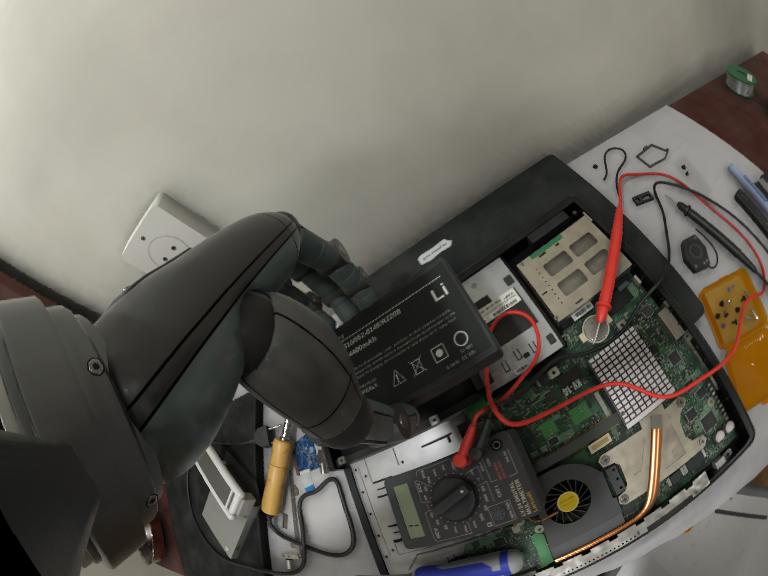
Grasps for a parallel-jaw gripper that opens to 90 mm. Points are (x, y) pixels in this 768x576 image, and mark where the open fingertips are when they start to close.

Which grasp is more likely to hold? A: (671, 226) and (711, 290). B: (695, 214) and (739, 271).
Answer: A

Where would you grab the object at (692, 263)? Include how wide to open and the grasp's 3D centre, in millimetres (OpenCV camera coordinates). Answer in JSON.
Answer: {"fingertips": [[683, 229], [706, 283]], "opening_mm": 58, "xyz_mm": [280, -30, 175]}

